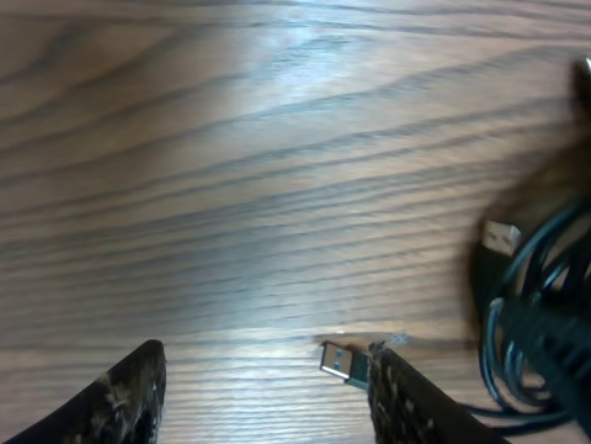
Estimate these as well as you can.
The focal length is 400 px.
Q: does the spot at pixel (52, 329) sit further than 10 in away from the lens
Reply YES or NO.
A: NO
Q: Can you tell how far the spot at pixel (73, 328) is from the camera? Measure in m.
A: 0.159
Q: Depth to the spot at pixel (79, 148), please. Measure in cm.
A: 13.5
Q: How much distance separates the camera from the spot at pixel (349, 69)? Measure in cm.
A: 14.2
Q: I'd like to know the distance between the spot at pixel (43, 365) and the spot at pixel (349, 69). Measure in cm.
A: 17.1
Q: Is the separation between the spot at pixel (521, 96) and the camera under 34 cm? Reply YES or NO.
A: YES
